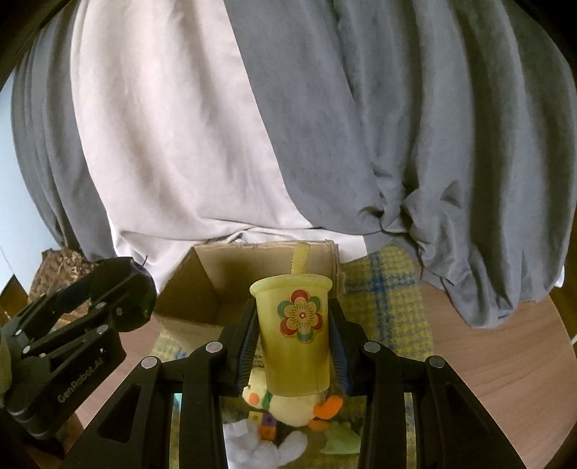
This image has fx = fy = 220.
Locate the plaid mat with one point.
(x=379, y=289)

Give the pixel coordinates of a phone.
No phone in view, so I can't say.

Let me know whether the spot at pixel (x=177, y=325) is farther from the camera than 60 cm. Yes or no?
No.

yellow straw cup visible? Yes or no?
Yes.

